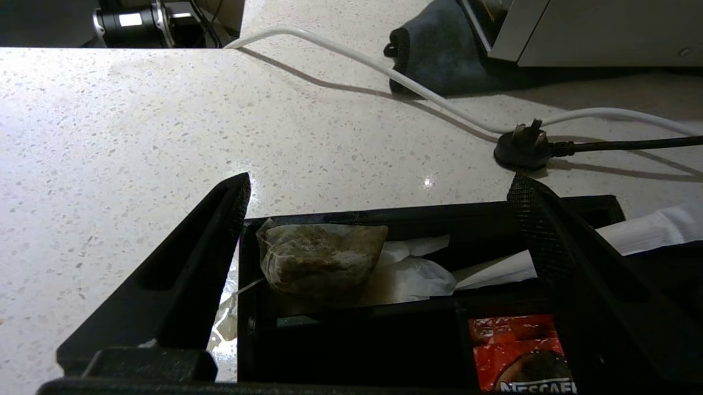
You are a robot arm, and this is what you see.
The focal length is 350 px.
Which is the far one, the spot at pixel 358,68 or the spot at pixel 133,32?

The spot at pixel 133,32

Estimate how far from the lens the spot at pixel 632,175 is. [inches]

11.1 inches

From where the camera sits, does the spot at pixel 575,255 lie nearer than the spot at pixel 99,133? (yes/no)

Yes

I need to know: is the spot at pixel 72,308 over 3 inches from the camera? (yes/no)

Yes

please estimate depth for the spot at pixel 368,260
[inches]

5.0 inches

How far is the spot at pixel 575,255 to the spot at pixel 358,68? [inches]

11.1 inches

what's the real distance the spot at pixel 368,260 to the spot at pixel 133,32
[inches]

44.3 inches

